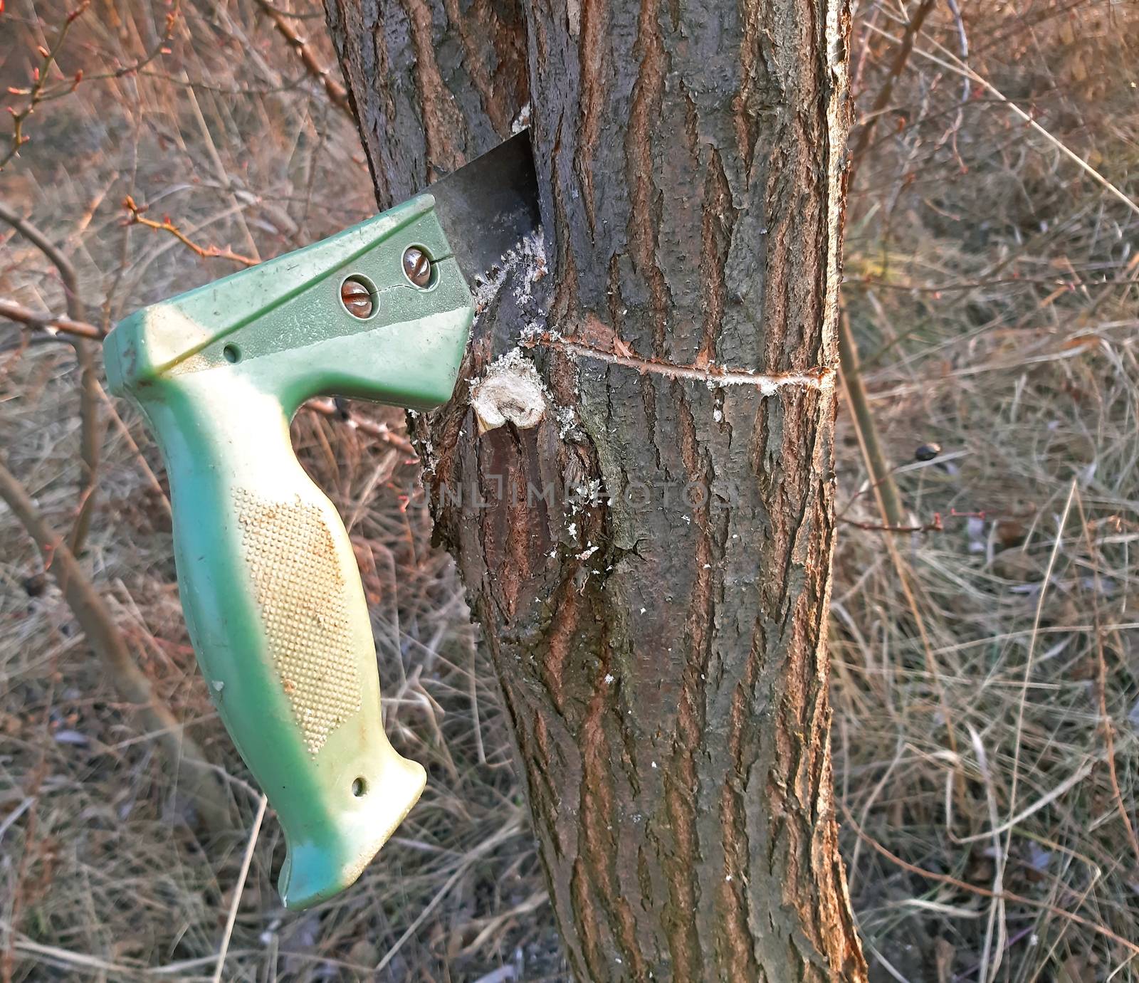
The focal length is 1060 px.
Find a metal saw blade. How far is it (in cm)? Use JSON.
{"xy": [489, 205], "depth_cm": 27.4}
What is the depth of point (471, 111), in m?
0.270
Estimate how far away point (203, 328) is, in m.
0.240
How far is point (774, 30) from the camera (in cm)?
23.4
